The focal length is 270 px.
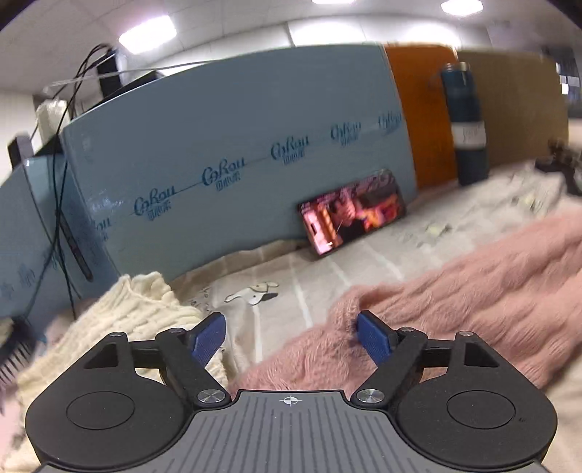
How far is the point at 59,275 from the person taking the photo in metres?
0.257

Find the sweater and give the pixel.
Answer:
(473, 291)

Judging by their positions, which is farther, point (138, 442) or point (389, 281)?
point (389, 281)

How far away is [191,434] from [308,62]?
1.220 feet

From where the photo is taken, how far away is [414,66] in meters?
0.355

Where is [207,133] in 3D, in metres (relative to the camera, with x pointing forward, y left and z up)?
(0.272, 0.094, 0.131)

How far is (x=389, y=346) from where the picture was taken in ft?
0.325

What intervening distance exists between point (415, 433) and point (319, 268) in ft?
0.837

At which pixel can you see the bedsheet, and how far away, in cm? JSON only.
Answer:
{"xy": [291, 291], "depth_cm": 26.6}

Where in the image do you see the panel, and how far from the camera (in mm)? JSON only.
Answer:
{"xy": [422, 120], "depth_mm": 400}

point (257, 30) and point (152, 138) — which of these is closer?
point (152, 138)

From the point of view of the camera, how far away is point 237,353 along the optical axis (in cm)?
18.9

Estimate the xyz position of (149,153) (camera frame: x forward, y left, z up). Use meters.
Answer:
(0.254, 0.155, 0.106)

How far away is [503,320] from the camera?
123 millimetres

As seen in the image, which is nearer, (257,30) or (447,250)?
(447,250)

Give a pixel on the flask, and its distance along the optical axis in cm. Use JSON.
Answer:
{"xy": [467, 123], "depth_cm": 34.9}

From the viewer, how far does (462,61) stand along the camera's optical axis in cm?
35.4

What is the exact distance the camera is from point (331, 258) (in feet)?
1.033

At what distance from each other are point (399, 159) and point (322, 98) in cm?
15.6

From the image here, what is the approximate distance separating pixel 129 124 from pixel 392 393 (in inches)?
12.60

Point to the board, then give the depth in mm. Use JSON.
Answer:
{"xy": [236, 145], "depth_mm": 289}

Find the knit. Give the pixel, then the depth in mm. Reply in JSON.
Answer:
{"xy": [123, 320], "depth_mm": 195}

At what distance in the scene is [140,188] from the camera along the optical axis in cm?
26.0
